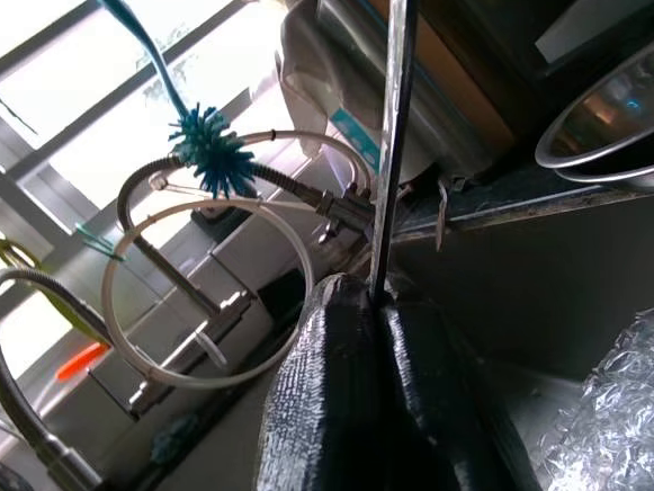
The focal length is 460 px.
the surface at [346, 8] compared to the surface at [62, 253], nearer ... the surface at [346, 8]
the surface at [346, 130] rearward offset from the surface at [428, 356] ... 49.5 cm
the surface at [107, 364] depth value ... 52.5 cm
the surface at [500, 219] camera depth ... 36.6 cm
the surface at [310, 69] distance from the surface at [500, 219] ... 27.8 cm
